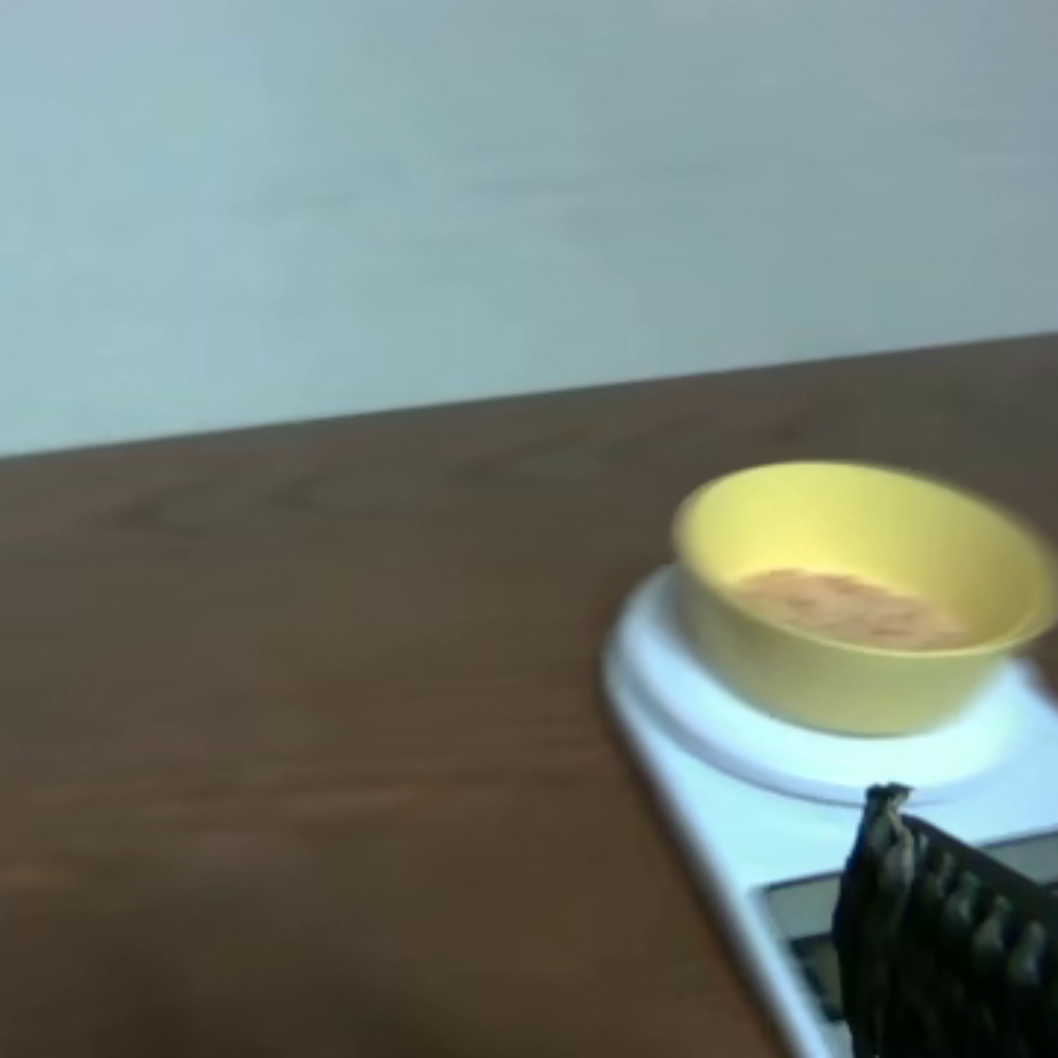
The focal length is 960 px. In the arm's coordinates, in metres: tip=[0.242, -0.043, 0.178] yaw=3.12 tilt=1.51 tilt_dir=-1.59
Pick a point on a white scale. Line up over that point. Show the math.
White scale: pixel (1018, 777)
Going straight down, the gripper lands: below the picture
Offset right in the picture ≈ 0.198 m
Offset up in the picture ≈ 0.167 m
Picture right, in the arm's axes = (cos(yaw), sin(yaw)) = (cos(3.12), sin(3.12)) = (-1.000, 0.022)
Picture up, in the arm's axes = (-sin(yaw), cos(yaw)) = (-0.022, -1.000)
Move = offset right × picture right + offset up × picture up = 0.198 × (-1.000, 0.022) + 0.167 × (-0.022, -1.000) = (-0.202, -0.163) m
New position = tip + move = (0.242, -0.043) + (-0.202, -0.163) = (0.040, -0.206) m
Length of the move = √((-0.202)² + (-0.163)²) = 0.260 m
Already lined up (within 0.02 m)? 0.260 ≥ 0.02, so no
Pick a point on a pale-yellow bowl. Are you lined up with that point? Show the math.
Pale-yellow bowl: pixel (874, 524)
Going straight down, the gripper lands: below the picture
Offset right in the picture ≈ 0.177 m
Offset up in the picture ≈ 0.255 m
Picture right, in the arm's axes = (cos(yaw), sin(yaw)) = (cos(3.12), sin(3.12)) = (-1.000, 0.022)
Picture up, in the arm's axes = (-sin(yaw), cos(yaw)) = (-0.022, -1.000)
Move = offset right × picture right + offset up × picture up = 0.177 × (-1.000, 0.022) + 0.255 × (-0.022, -1.000) = (-0.183, -0.251) m
New position = tip + move = (0.242, -0.043) + (-0.183, -0.251) = (0.059, -0.294) m
Length of the move = √((-0.183)² + (-0.251)²) = 0.311 m
Lined up (within 0.02 m)? 0.311 ≥ 0.02, so no
